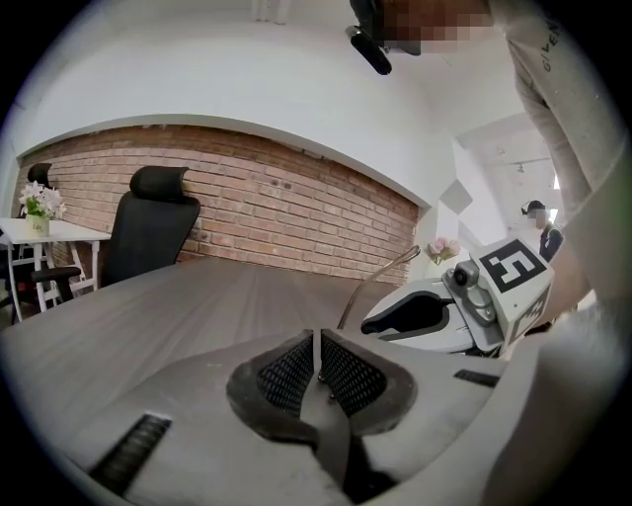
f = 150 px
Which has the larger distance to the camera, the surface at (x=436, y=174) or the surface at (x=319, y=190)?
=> the surface at (x=436, y=174)
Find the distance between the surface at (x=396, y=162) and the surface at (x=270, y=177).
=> 828 mm
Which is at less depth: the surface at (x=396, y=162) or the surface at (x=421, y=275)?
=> the surface at (x=396, y=162)
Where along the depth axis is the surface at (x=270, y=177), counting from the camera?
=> 741 mm
